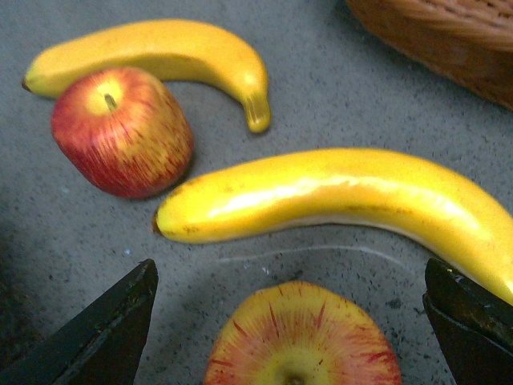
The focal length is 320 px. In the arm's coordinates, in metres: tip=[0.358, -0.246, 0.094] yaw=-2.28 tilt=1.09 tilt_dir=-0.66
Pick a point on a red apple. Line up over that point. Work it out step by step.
Red apple: at (300, 346)
Going straight down, the gripper lands at: (284, 279)
Gap right in the picture ≈ 0.005 m
Gap up in the picture ≈ -0.022 m
Picture right, in the arm's axes = (cos(yaw), sin(yaw)) = (cos(-2.28), sin(-2.28)) = (-0.651, -0.759)
Picture up, in the arm's axes = (-sin(yaw), cos(yaw)) = (0.759, -0.651)
Move = gap right × picture right + gap up × picture up = 0.005 × (-0.651, -0.759) + (-0.022) × (0.759, -0.651) = (-0.020, 0.011) m
Target = tip + move = (0.358, -0.246) + (-0.020, 0.011) = (0.338, -0.235) m
Distance to move = √((-0.020)² + 0.011²) = 0.023 m
Already lined up (within 0.02 m)? 0.023 ≥ 0.02, so no
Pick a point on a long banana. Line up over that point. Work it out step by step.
Long banana: at (337, 196)
Going straight down, the gripper lands at: (284, 279)
Gap right in the picture ≈ 0.028 m
Gap up in the picture ≈ 0.048 m
Picture right, in the arm's axes = (cos(yaw), sin(yaw)) = (cos(-2.28), sin(-2.28)) = (-0.651, -0.759)
Picture up, in the arm's axes = (-sin(yaw), cos(yaw)) = (0.759, -0.651)
Move = gap right × picture right + gap up × picture up = 0.028 × (-0.651, -0.759) + 0.048 × (0.759, -0.651) = (0.018, -0.053) m
Target = tip + move = (0.358, -0.246) + (0.018, -0.053) = (0.376, -0.299) m
Distance to move = √(0.018² + (-0.053)²) = 0.056 m
Already lined up (within 0.02 m)? 0.056 ≥ 0.02, so no
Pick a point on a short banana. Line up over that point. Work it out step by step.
Short banana: at (153, 51)
Going straight down, the gripper lands at: (284, 279)
Gap right in the picture ≈ -0.086 m
Gap up in the picture ≈ 0.170 m
Picture right, in the arm's axes = (cos(yaw), sin(yaw)) = (cos(-2.28), sin(-2.28)) = (-0.651, -0.759)
Picture up, in the arm's axes = (-sin(yaw), cos(yaw)) = (0.759, -0.651)
Move = gap right × picture right + gap up × picture up = -0.086 × (-0.651, -0.759) + 0.170 × (0.759, -0.651) = (0.185, -0.045) m
Target = tip + move = (0.358, -0.246) + (0.185, -0.045) = (0.543, -0.291) m
Distance to move = √(0.185² + (-0.045)²) = 0.190 m
Already lined up (within 0.02 m)? 0.190 ≥ 0.02, so no
